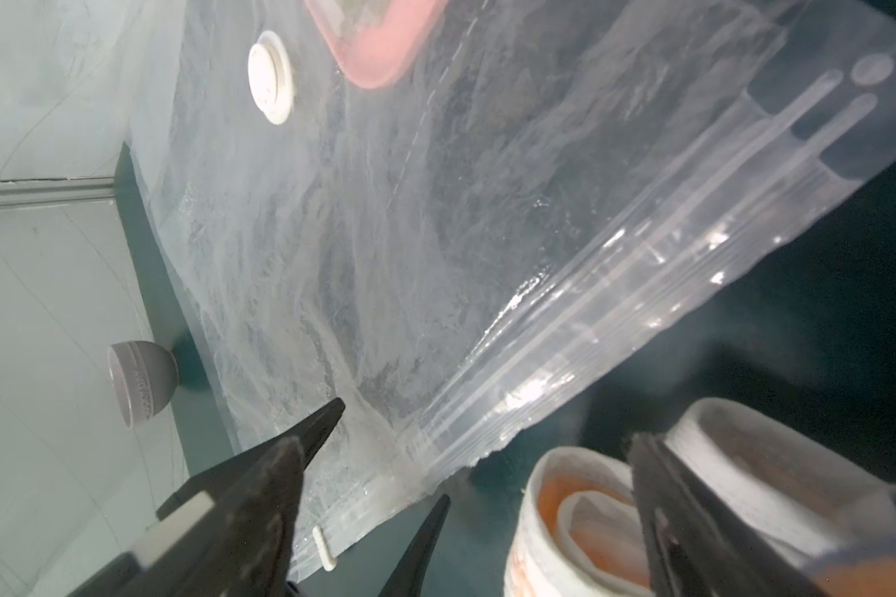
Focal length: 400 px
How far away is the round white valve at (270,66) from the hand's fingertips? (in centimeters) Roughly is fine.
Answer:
About 27 cm.
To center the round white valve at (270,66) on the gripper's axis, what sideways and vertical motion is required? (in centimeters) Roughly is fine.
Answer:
Left by 13 cm / up by 7 cm.
